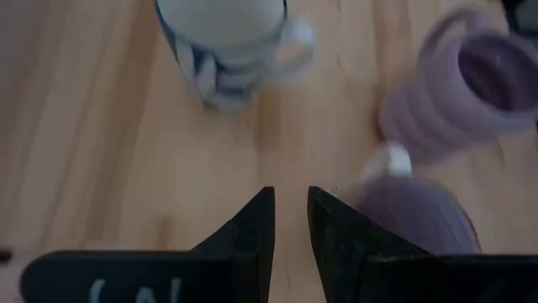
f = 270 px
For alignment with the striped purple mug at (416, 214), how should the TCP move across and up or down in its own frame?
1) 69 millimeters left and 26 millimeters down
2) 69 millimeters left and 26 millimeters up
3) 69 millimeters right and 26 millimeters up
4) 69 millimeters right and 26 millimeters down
4)
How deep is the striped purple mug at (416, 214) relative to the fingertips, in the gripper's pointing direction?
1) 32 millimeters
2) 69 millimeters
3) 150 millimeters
1)
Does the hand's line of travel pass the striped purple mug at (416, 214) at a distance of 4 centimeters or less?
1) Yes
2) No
2)
